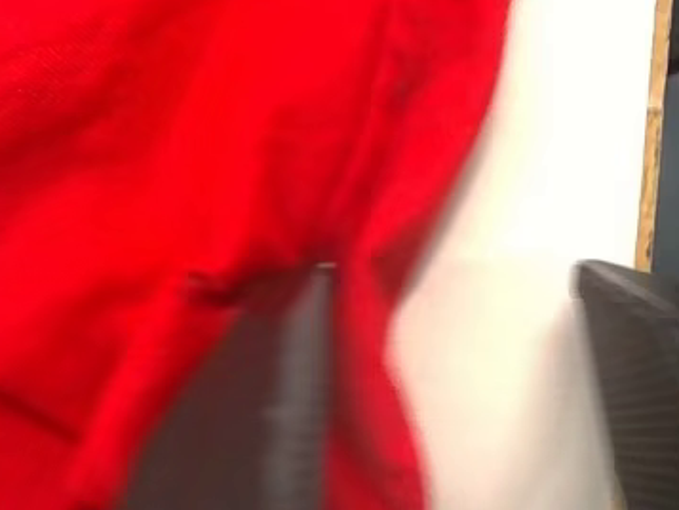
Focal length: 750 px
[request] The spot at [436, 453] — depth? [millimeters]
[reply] 102 mm.
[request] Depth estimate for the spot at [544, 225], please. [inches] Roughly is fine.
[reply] 4 in.
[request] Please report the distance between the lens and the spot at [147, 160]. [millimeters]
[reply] 97 mm.
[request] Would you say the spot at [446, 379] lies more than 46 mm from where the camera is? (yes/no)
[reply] Yes.
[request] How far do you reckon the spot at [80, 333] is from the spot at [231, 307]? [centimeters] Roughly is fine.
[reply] 2 cm.
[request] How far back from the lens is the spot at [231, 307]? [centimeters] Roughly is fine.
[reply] 9 cm.
